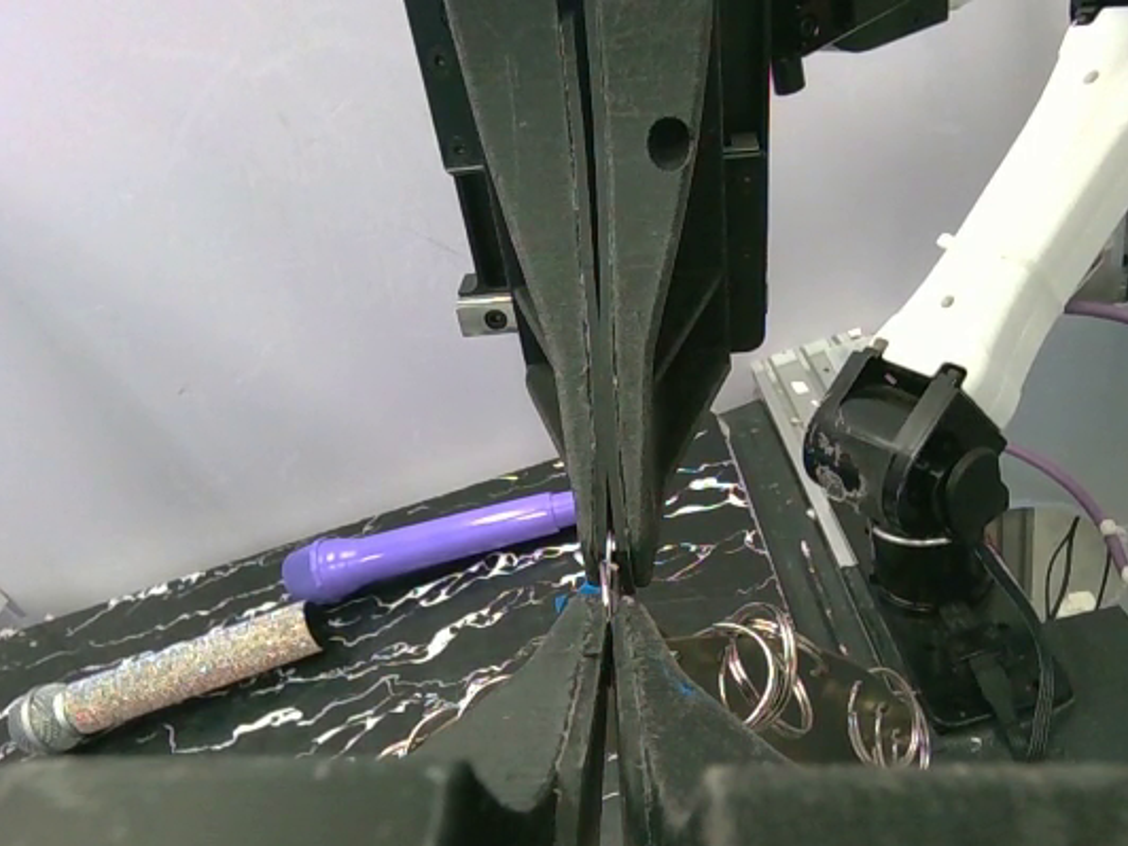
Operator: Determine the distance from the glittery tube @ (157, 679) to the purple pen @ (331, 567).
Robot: Around 14.3 centimeters.
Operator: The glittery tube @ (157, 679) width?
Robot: Around 3.9 centimeters.
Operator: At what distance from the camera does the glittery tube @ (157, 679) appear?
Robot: Around 58.9 centimeters.
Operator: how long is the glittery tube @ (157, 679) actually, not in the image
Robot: Around 18.6 centimeters.
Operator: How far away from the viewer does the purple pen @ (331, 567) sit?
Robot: Around 61.9 centimeters.
